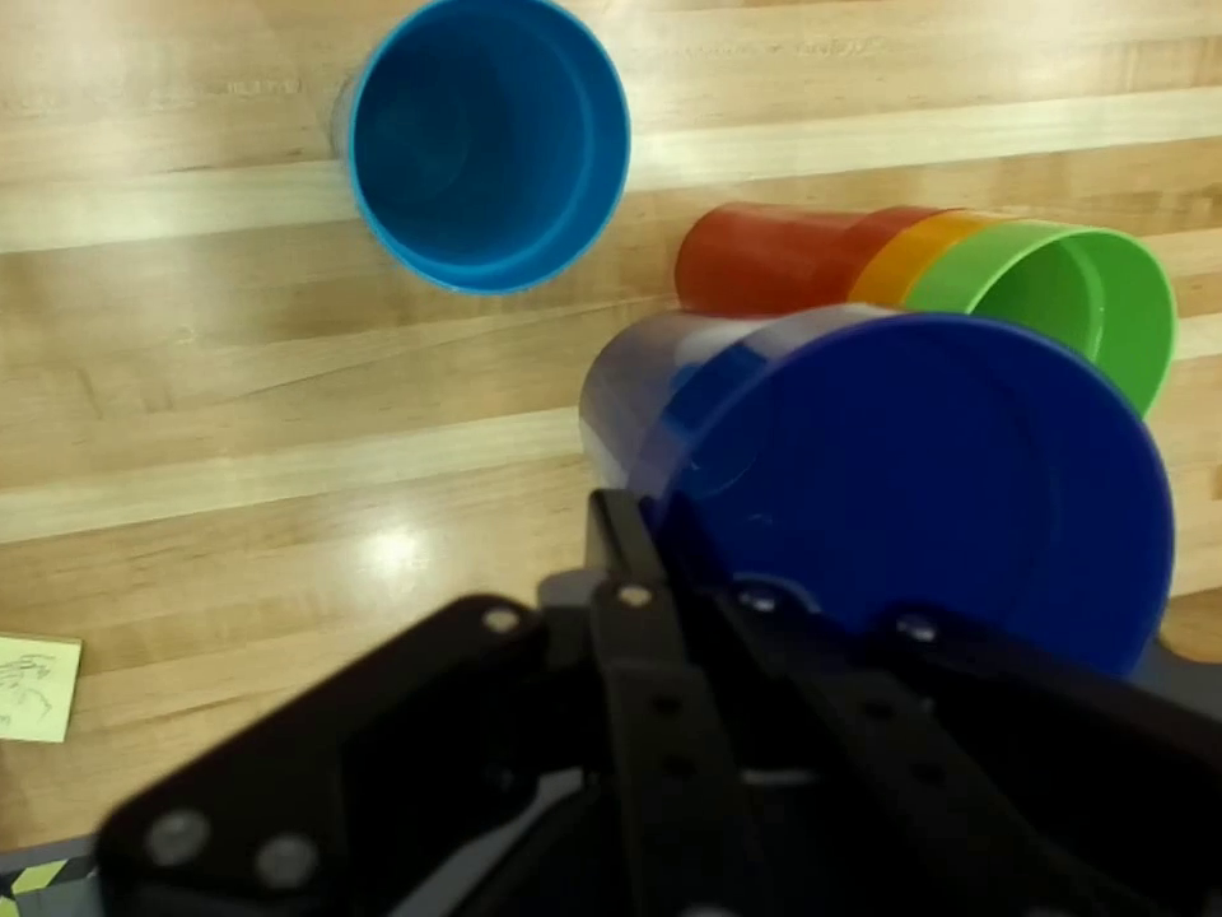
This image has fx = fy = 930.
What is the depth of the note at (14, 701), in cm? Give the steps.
Actual span ≈ 5.2 cm
Opposite edges: (11, 740), (20, 636)
Span in pixels = √((20 − 11)² + (740 − 636)²) = 104 px
Distance from the camera = focal length × actual span ÷ span in pixels = 930 × 5.2 ÷ 104 = 46.5 cm
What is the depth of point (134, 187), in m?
0.398
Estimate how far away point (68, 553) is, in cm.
44.5
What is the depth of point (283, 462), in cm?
45.6
